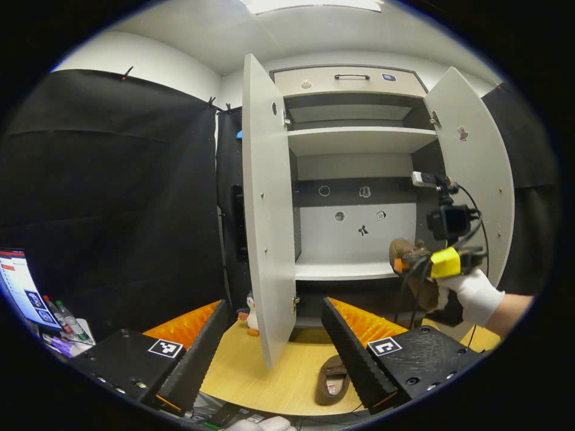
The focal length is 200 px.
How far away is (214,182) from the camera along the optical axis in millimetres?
1024

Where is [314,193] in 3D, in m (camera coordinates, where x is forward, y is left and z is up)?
(0.685, -0.097, 0.090)

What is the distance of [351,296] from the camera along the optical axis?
0.623 metres

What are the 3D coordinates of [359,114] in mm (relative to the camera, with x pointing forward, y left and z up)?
(547, -257, 400)

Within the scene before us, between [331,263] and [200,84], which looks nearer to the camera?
[331,263]

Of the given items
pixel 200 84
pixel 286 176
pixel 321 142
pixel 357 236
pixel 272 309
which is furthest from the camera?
pixel 200 84

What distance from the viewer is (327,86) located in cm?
41.1

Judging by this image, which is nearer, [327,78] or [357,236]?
[327,78]

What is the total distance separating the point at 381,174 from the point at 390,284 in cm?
48.0

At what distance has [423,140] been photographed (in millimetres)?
419

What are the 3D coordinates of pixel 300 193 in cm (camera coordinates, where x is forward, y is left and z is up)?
(69.4, -5.0, 9.3)

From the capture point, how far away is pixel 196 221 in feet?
2.978

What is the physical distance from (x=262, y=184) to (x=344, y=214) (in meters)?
0.480

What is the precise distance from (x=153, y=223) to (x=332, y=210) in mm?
749

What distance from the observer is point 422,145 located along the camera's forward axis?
0.466 meters

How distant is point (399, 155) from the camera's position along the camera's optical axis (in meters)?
0.611

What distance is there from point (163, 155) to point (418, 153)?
1.060 metres

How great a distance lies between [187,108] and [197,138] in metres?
0.216

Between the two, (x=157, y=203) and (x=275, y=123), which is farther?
(x=157, y=203)

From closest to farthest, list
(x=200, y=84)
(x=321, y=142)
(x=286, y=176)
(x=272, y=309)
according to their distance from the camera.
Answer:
(x=272, y=309) < (x=286, y=176) < (x=321, y=142) < (x=200, y=84)

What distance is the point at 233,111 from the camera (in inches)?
39.34

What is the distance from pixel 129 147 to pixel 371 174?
97.2cm

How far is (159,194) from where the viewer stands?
709 millimetres
